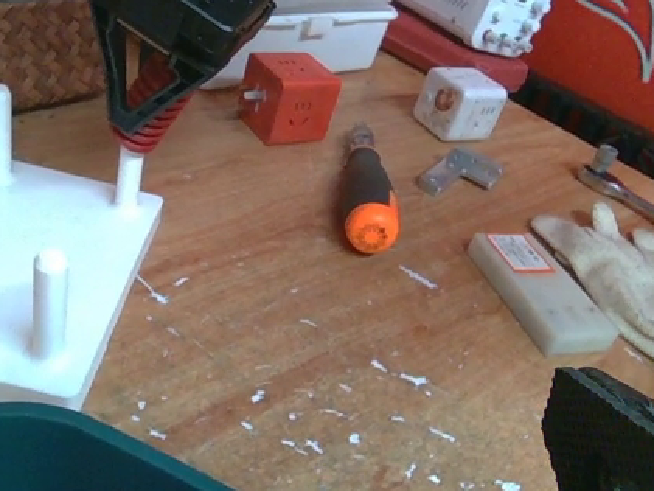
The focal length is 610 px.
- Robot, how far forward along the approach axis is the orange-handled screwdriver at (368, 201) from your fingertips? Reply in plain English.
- To be level with the orange-handled screwdriver at (368, 201), the gripper must still advance 279mm.
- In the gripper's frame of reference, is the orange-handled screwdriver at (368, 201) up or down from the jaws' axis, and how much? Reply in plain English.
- The up/down move of the end effector in its own frame that lines it up with the orange-handled screwdriver at (368, 201) is 108mm down.
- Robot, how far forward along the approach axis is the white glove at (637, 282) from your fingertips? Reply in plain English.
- To be level with the white glove at (637, 282), the gripper must still advance 288mm.
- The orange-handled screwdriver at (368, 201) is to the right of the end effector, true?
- Yes.
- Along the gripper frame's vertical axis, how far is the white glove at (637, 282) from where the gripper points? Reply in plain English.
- For the arm to point straight at the white glove at (637, 282), its up/down shift in the gripper's frame is 176mm down.
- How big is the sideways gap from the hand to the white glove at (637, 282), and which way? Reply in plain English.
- With respect to the gripper tips, the lateral displacement of the white glove at (637, 282) is 274mm right.
